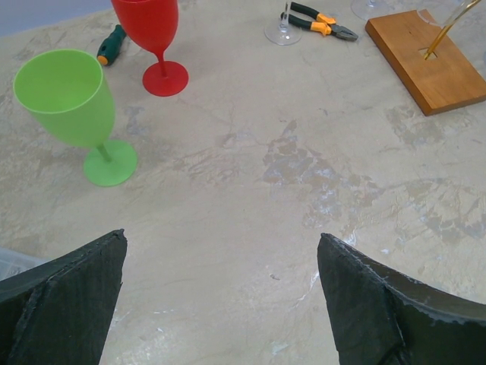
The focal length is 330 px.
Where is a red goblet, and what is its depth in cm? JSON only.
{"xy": [148, 17], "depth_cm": 38.9}
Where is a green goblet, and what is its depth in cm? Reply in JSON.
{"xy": [61, 90], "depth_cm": 36.0}
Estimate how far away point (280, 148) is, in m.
0.484
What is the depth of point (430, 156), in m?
0.488
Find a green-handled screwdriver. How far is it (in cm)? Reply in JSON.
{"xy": [110, 46], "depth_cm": 52.7}
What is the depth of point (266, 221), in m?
0.434
